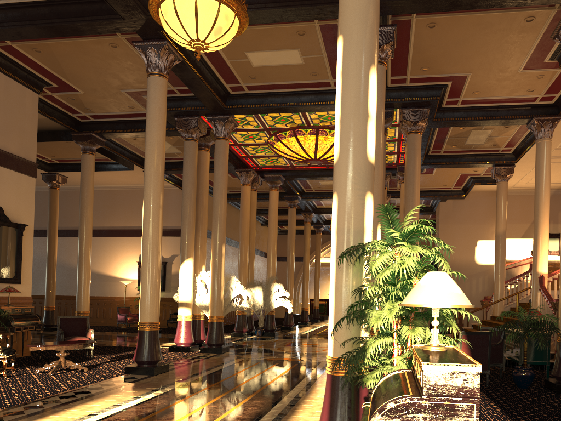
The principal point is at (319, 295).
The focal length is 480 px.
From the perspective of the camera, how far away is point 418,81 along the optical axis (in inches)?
411

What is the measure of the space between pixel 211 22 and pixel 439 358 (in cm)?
510

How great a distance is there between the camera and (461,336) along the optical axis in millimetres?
7615

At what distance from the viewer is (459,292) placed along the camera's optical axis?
8.57 feet

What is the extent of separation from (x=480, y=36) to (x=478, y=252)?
45.0ft

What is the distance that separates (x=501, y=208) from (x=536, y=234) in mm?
4472

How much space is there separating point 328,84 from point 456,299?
943 cm

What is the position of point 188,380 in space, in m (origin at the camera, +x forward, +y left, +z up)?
(7.91, 2.14, -1.42)

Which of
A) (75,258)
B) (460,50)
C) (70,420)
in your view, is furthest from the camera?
(75,258)

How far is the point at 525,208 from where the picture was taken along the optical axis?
68.4 ft

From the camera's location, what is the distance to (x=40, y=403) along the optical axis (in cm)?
606

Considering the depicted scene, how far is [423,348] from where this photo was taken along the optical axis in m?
2.70

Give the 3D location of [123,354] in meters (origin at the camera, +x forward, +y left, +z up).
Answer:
(11.19, 4.55, -1.40)

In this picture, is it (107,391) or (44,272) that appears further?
(44,272)

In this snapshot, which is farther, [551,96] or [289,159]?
[289,159]

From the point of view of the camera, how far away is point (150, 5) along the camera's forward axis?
561 centimetres

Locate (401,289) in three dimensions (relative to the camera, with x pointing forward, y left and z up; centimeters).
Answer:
(336, -59, 4)

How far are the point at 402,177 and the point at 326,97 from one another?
5684 millimetres

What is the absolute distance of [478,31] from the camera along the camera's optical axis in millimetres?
8474

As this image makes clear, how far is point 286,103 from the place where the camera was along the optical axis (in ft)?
36.7

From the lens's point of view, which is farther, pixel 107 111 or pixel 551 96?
pixel 107 111

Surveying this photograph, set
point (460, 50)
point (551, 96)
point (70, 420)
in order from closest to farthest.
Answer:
point (70, 420) → point (460, 50) → point (551, 96)

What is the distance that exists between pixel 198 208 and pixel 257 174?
16.0 feet
